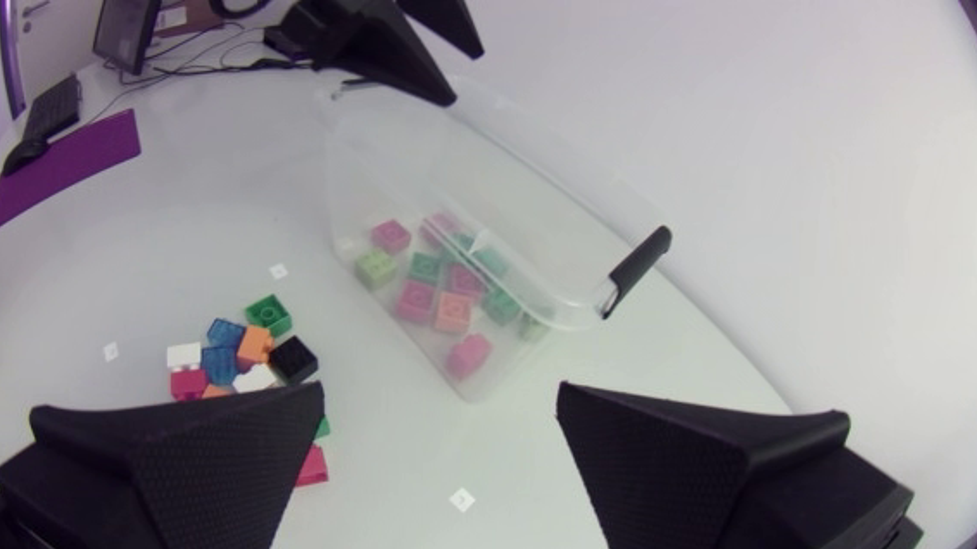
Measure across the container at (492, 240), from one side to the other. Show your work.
True span ≈ 23.1 cm
Edge pixels: (368, 289), (547, 130)
Span in pixels = √((547 - 368)² + (289 - 130)²) = 239 px
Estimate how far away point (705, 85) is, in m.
0.393
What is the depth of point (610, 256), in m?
0.336
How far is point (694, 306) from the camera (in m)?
0.516
